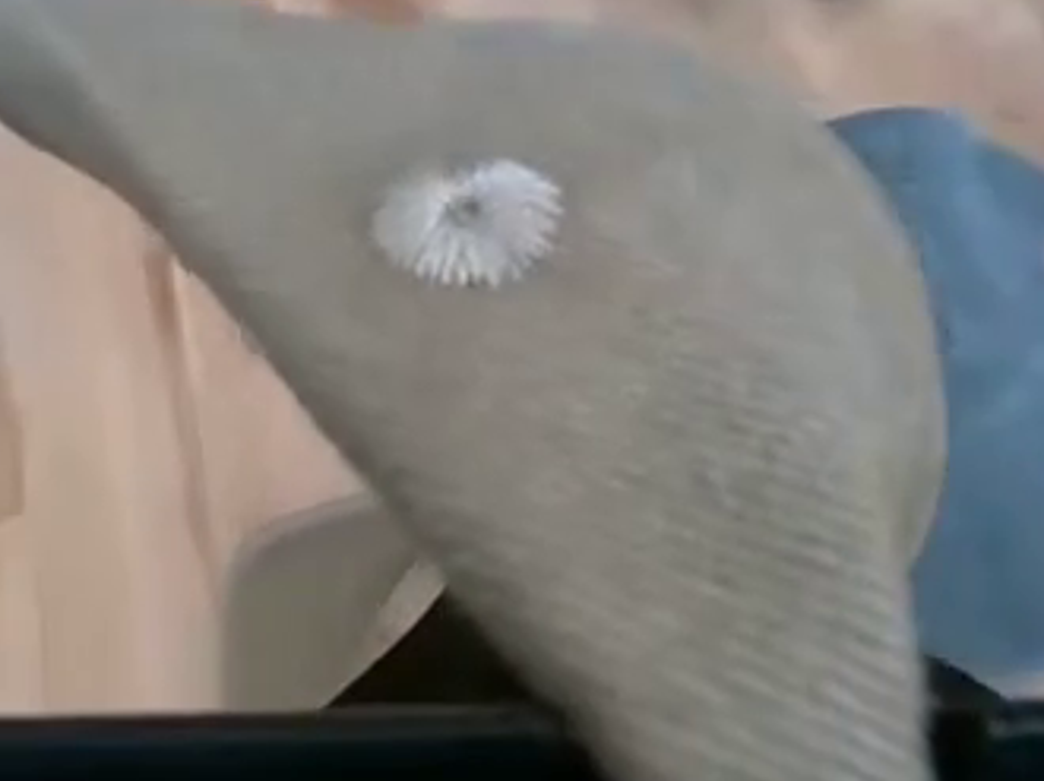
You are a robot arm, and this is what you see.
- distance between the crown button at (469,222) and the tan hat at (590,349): 1.2cm
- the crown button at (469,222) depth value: 7.1cm
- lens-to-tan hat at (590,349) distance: 6.7cm
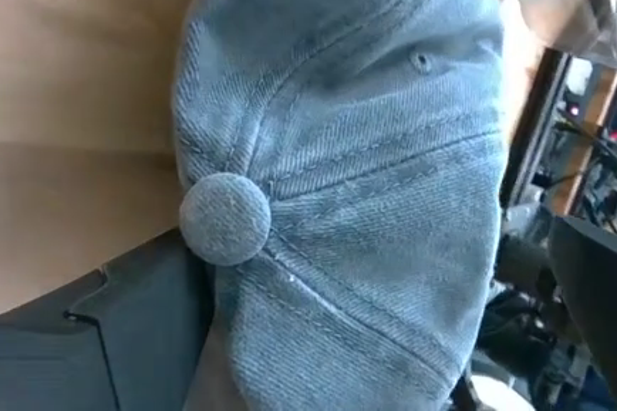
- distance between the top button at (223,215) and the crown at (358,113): 3.5cm
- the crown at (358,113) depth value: 9.7cm
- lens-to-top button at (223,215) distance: 8.1cm
